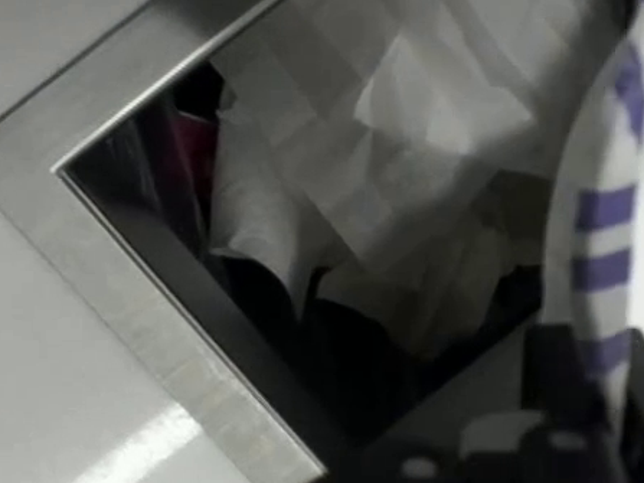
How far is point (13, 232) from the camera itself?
273 mm

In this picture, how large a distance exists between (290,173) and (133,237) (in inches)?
6.48

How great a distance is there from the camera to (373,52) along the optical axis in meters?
0.422

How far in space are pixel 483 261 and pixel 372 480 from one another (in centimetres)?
38.2

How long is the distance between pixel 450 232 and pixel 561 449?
0.341 meters

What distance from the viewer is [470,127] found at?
0.437 metres

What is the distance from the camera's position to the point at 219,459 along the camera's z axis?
299mm

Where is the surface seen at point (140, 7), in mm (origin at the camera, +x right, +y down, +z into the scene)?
(-44, -57, 264)

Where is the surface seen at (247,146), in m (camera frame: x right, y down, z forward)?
(-0.030, -0.039, 0.440)

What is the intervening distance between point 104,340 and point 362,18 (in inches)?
7.43

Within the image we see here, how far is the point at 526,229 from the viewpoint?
49.1cm

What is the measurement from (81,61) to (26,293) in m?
0.062

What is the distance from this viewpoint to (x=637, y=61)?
14.2cm

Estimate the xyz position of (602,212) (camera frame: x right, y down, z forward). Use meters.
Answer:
(0.038, -0.004, 0.142)

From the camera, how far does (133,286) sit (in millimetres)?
280

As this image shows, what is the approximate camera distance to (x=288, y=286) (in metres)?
0.451

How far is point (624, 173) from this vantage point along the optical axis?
5.58 inches
